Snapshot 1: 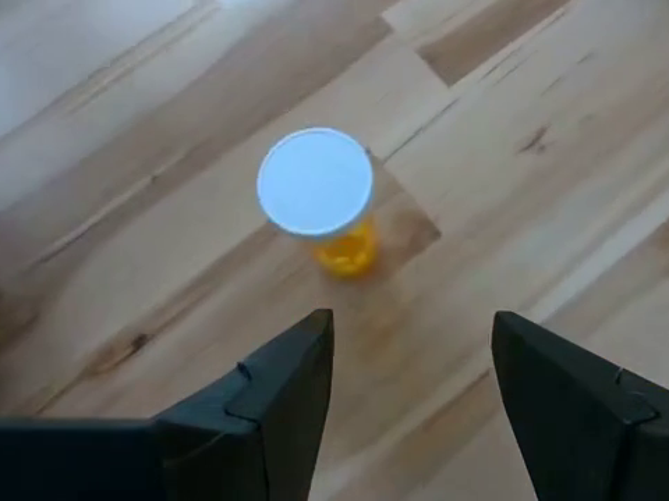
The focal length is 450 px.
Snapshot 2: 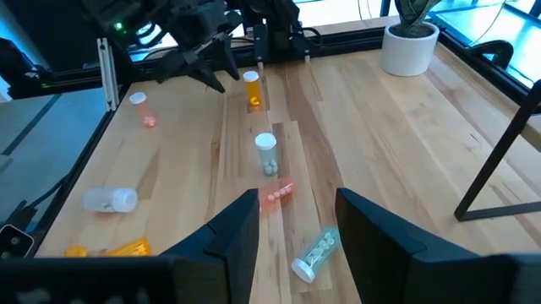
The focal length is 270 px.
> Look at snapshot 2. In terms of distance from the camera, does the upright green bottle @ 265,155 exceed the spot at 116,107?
no
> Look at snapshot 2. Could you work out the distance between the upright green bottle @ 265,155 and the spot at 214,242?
The distance is about 304 millimetres.
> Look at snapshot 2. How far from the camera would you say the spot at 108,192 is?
The depth is 360 millimetres.
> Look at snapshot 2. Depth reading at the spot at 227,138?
I'd say 461 millimetres.
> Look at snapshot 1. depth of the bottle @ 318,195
It's about 99 millimetres away.
